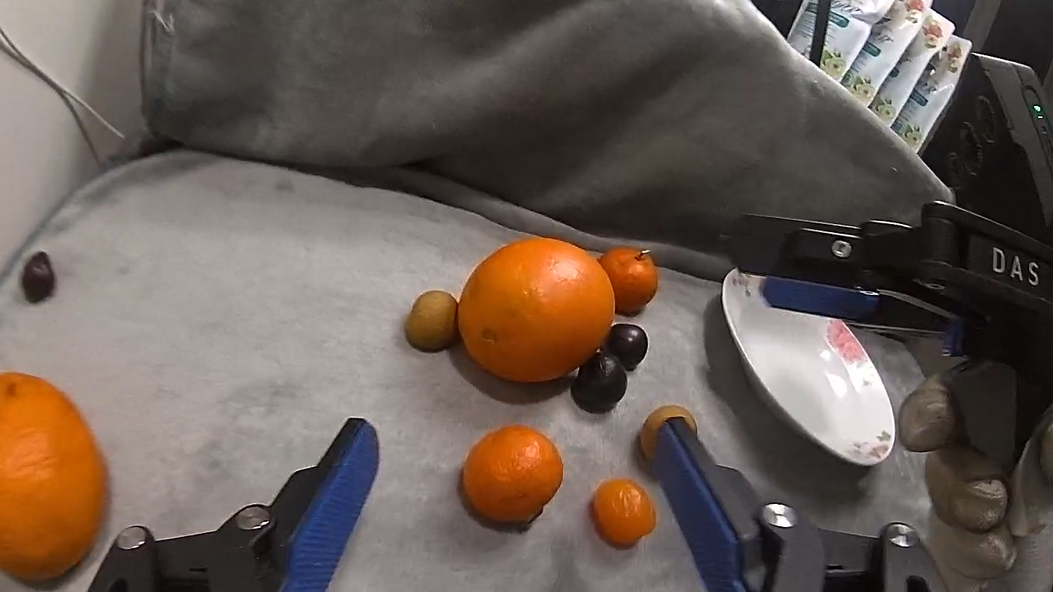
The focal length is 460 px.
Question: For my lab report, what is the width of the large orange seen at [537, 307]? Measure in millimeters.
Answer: 68 mm

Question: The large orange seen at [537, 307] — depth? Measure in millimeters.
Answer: 181 mm

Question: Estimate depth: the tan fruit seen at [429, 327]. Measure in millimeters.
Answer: 203 mm

